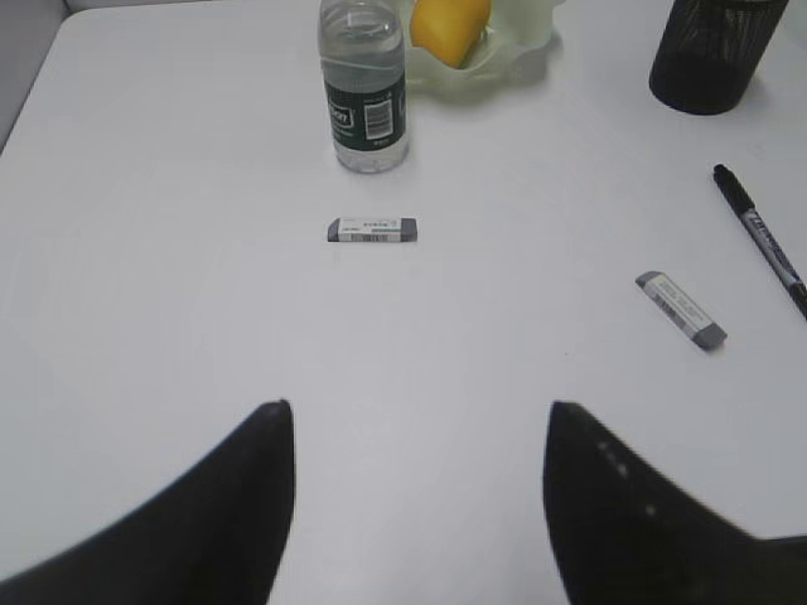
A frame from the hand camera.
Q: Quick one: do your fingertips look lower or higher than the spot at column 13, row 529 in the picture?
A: Higher
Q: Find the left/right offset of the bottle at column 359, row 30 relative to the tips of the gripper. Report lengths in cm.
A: 3.3 cm left
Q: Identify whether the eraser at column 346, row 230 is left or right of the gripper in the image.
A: Left
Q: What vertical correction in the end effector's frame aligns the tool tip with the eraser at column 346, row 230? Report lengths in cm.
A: 5.0 cm down
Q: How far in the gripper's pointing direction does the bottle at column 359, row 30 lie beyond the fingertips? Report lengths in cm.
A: Around 33.5 cm
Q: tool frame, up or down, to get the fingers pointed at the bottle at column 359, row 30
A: Up
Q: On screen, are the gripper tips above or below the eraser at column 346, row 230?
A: Below
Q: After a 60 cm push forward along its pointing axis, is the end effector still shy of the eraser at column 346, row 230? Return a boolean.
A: False
